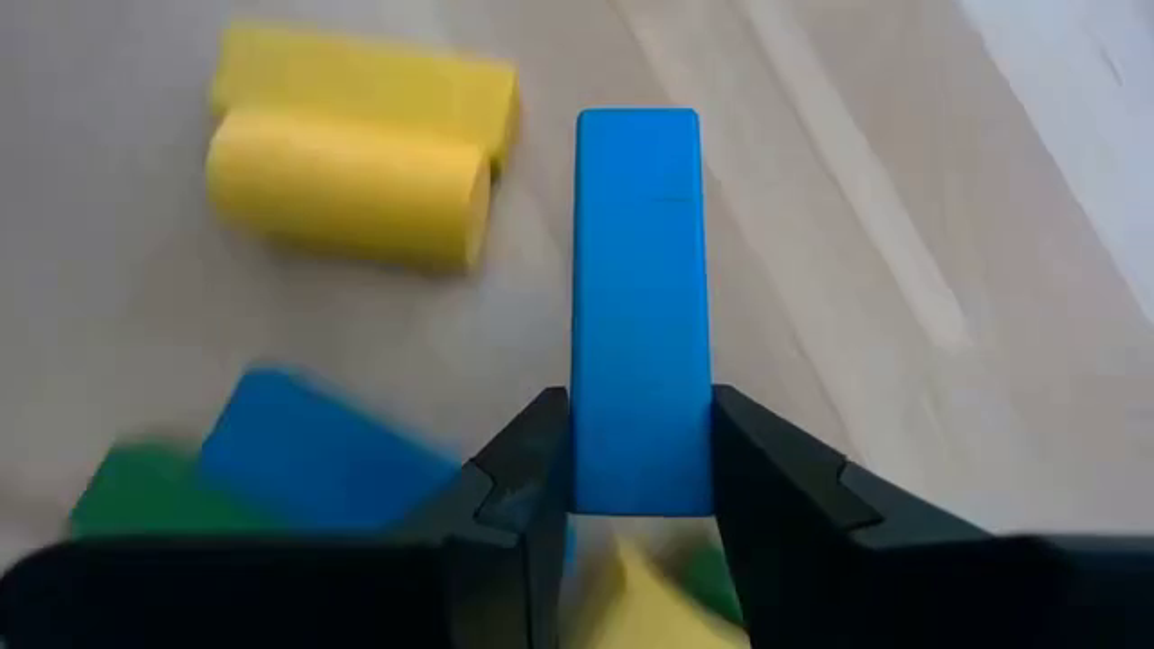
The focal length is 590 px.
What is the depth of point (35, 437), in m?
0.15
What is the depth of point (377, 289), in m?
0.16
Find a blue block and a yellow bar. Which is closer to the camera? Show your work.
Blue block: pixel (642, 381), depth ≈ 9.9 cm
Yellow bar: pixel (406, 87), depth ≈ 14.8 cm
Comparison: 9.9 < 14.8
Closer to the camera: blue block
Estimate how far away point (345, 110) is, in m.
0.15
